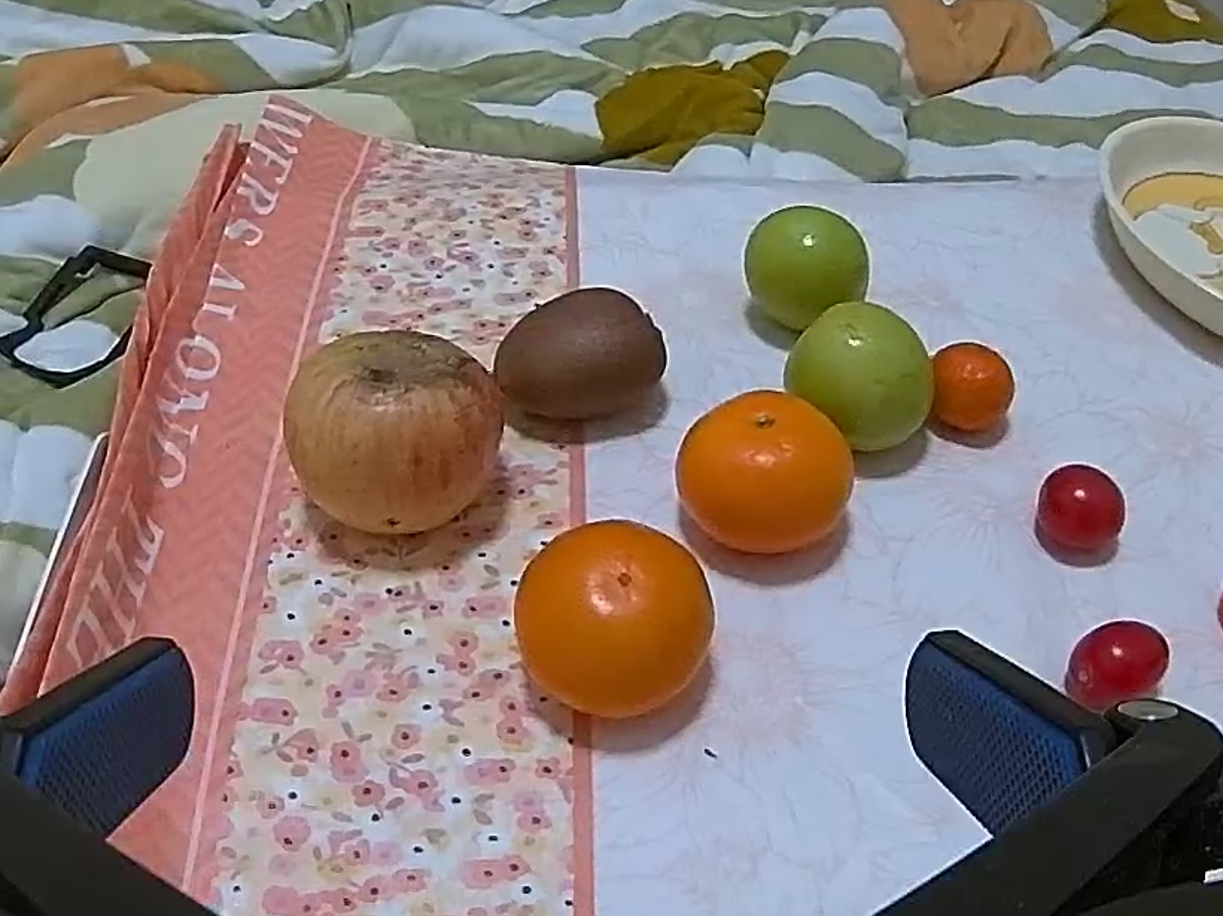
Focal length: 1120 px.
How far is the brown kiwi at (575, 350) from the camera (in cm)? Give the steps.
Actual size ≈ 4.7 cm
Endpoints: (550, 300), (607, 413)
Size in pixels = √((607 - 550)² + (413 - 300)²) = 127 px
Distance = focal length × actual size / size in pixels = 1120 × 4.7 / 127 = 41.4 cm
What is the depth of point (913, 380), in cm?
38.7
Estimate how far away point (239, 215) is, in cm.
52.8
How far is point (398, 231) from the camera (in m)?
0.523
